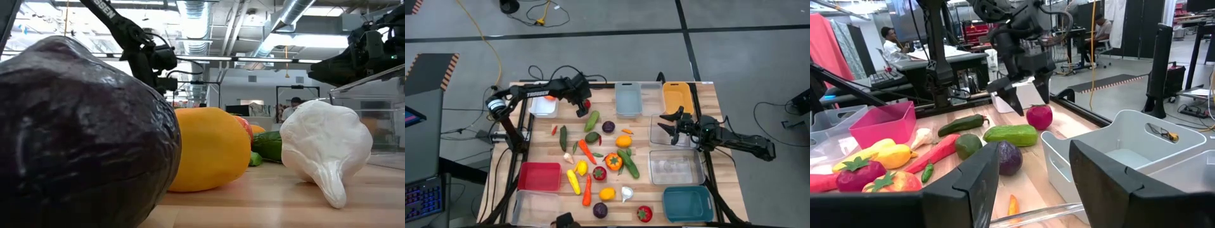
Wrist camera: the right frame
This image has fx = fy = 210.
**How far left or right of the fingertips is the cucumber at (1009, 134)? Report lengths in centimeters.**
From here, 2.6 cm to the left.

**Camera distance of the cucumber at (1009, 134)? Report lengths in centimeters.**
44.3 cm or so.

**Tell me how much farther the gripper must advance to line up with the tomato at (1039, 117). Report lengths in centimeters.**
Around 37.3 cm forward.

